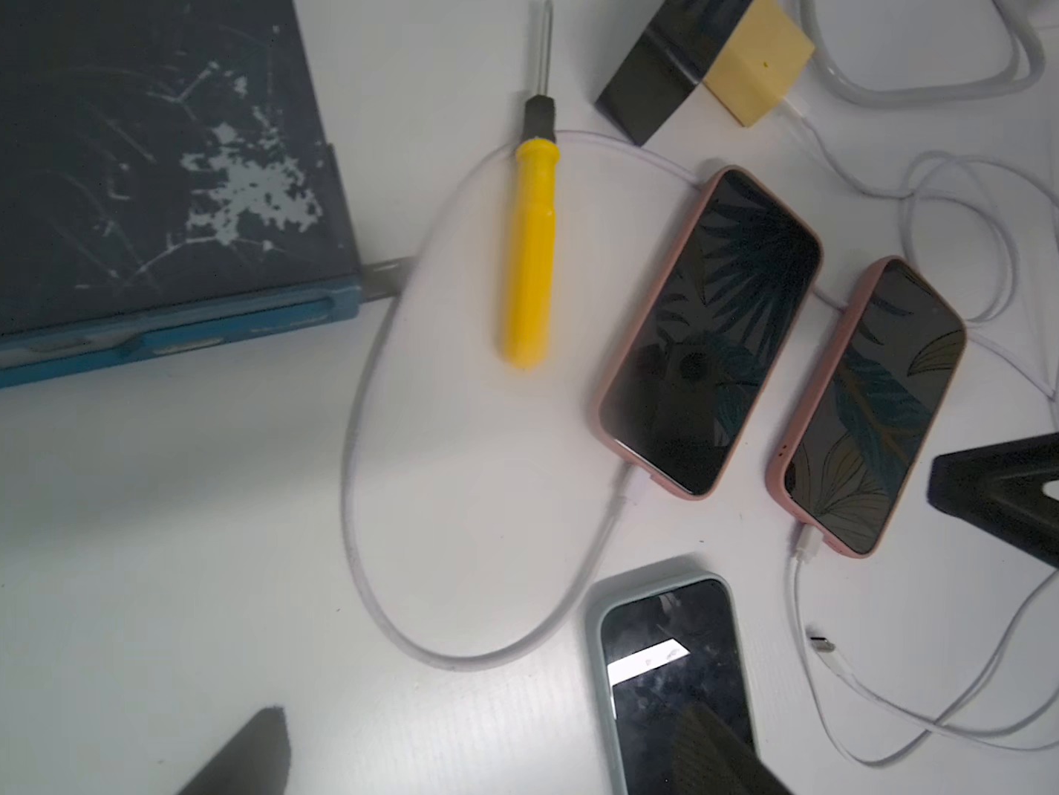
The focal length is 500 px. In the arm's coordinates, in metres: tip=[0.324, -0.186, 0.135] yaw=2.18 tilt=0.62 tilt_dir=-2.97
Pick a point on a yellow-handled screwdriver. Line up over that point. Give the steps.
Yellow-handled screwdriver: at (537, 156)
Going straight down, the gripper lands at: (397, 597)
Offset right in the image ~ 0.057 m
Offset up in the image ~ 0.177 m
Image right, in the arm's axes = (cos(yaw), sin(yaw)) = (cos(2.18), sin(2.18)) = (-0.572, 0.820)
Image up, in the arm's axes = (-sin(yaw), cos(yaw)) = (-0.820, -0.572)
Move = offset right * image right + offset up * image up = 0.057 * (-0.572, 0.820) + 0.177 * (-0.820, -0.572) = (-0.178, -0.055) m
New position = tip + move = (0.324, -0.186) + (-0.178, -0.055) = (0.146, -0.241) m
Distance to move = sqrt((-0.178)**2 + (-0.055)**2) = 0.186 m
Lined up before moving (within 0.02 m)? 0.186 >= 0.02, so no
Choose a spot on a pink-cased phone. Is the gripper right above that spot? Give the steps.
Pink-cased phone: at (621, 450)
Going straight down, the gripper lands at: (397, 597)
Offset right in the image ~ 0.101 m
Offset up in the image ~ 0.058 m
Image right, in the arm's axes = (cos(yaw), sin(yaw)) = (cos(2.18), sin(2.18)) = (-0.572, 0.820)
Image up, in the arm's axes = (-sin(yaw), cos(yaw)) = (-0.820, -0.572)
Move = offset right * image right + offset up * image up = 0.101 * (-0.572, 0.820) + 0.058 * (-0.820, -0.572) = (-0.105, 0.050) m
New position = tip + move = (0.324, -0.186) + (-0.105, 0.050) = (0.219, -0.136) m
Distance to move = sqrt((-0.105)**2 + 0.050**2) = 0.116 m
Lined up (within 0.02 m)? 0.116 >= 0.02, so no
